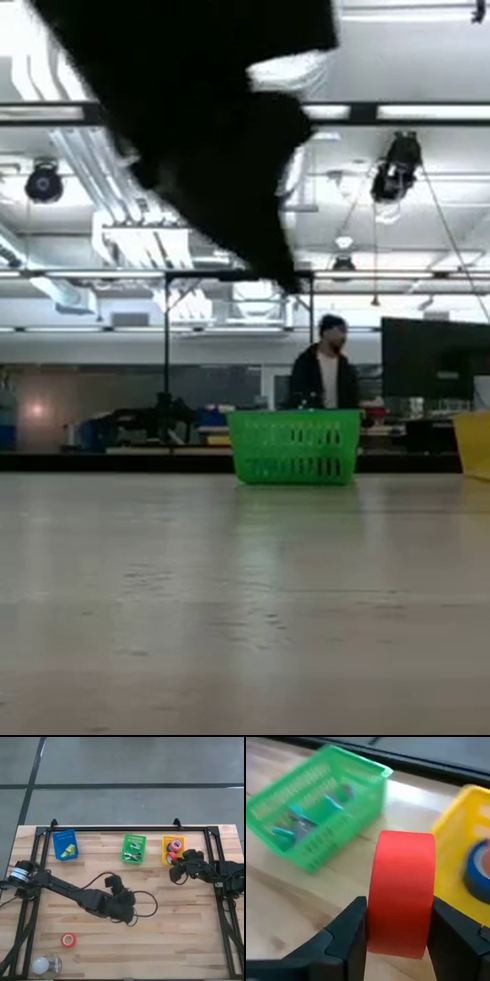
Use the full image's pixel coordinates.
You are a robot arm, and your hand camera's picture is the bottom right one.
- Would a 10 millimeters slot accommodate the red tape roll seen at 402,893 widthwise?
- nope
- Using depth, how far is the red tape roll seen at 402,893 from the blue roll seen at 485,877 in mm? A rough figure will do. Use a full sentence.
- The 3D distance between the red tape roll seen at 402,893 and the blue roll seen at 485,877 comes to 140 millimeters.
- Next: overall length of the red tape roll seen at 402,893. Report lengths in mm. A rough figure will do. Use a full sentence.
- The actual length of the red tape roll seen at 402,893 is close to 54 millimeters.
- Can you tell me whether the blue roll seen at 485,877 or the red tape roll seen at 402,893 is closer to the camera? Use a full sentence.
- In the depth comparison of the blue roll seen at 485,877 and the red tape roll seen at 402,893, the closer one is the red tape roll.
